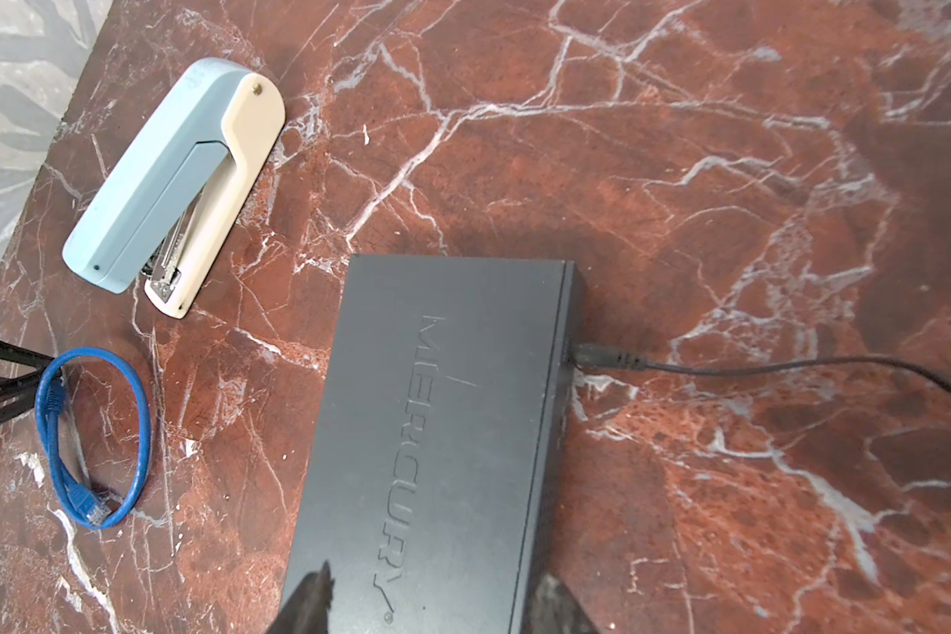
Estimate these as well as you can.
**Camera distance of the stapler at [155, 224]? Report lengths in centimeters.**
27.0 cm

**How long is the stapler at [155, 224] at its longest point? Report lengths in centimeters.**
14.1 cm

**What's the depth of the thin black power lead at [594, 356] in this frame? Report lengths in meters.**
0.165 m

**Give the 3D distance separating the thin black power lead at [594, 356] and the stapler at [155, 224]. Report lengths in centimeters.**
24.9 cm

